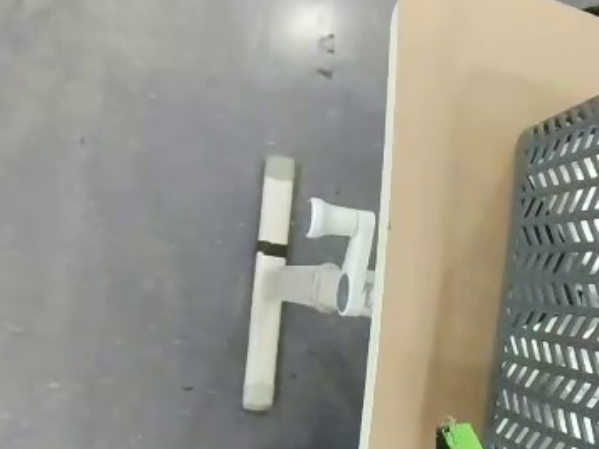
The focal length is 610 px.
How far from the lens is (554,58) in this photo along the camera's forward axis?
411 mm

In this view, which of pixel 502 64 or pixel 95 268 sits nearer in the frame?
pixel 502 64

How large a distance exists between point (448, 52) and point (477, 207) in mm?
105

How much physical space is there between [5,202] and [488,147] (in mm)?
1026

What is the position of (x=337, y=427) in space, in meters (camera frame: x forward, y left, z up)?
(1.254, -0.083, -0.435)

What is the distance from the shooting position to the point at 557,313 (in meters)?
0.319

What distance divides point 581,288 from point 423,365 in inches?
4.51

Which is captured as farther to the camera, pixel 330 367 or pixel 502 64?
pixel 330 367

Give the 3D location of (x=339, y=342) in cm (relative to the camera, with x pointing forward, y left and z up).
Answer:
(126.7, -8.4, -24.8)

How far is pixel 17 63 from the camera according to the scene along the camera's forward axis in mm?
1148

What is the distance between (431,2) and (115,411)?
40.79 inches

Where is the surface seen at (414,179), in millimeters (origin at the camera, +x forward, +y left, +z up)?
(378, -72, 29)

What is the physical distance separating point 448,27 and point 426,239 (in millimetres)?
145

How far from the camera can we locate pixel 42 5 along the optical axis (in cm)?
116.5

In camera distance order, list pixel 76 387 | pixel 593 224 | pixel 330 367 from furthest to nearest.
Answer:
pixel 330 367 > pixel 76 387 > pixel 593 224

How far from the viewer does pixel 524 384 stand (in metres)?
0.341

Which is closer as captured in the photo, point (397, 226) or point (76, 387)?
point (397, 226)

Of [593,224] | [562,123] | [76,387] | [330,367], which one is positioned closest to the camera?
[593,224]

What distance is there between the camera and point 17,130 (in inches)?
44.94

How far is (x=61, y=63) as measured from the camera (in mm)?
1170

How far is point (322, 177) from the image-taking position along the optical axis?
1279 mm

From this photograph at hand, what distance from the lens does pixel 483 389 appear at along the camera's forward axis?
38.0 centimetres

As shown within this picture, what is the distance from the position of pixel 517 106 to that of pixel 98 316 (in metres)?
0.974
